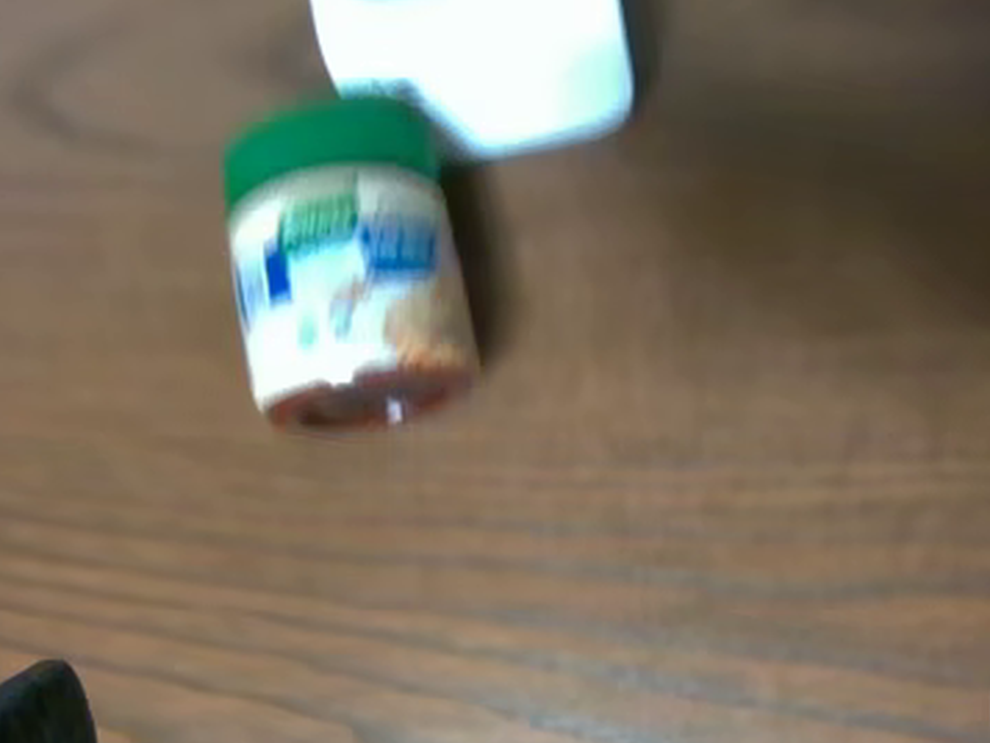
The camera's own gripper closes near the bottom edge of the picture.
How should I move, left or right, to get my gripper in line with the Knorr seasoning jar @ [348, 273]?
Left.

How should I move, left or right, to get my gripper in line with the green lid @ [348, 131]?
Left.

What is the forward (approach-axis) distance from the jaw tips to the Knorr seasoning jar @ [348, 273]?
16.6 centimeters.

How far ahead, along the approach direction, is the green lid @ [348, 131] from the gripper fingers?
19.5 centimeters.

